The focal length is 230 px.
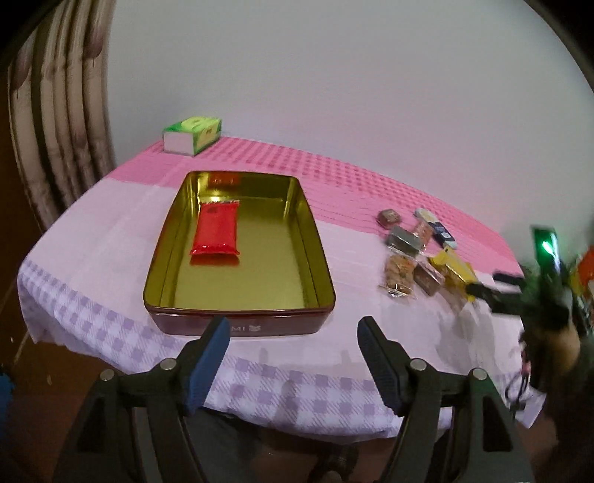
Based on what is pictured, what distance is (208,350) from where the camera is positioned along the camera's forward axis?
83mm

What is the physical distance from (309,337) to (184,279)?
15.4cm

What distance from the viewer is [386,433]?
0.163m

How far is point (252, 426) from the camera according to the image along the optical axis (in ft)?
0.573

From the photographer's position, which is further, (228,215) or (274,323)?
(228,215)

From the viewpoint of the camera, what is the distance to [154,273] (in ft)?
0.627

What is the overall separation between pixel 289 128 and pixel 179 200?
1.296 feet

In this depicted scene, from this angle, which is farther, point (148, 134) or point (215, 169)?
point (148, 134)

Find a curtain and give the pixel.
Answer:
[56, 130]

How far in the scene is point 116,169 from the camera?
36.9 cm

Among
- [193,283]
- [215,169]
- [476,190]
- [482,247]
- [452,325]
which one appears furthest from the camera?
[476,190]

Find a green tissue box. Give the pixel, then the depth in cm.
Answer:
[193,134], 41.0 cm

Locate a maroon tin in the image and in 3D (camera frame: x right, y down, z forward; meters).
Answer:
[238, 327], at (-0.048, 0.062, 0.190)

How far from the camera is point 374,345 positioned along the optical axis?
0.088m

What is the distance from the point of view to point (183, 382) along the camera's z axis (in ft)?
0.205

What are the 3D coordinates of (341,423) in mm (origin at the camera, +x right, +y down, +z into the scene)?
(45, 153, 166)

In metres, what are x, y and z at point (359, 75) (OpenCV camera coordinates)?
(0.160, -0.432, 0.401)

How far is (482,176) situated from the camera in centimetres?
49.0

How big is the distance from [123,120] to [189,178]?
61.7 cm

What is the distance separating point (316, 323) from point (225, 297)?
10.3 cm
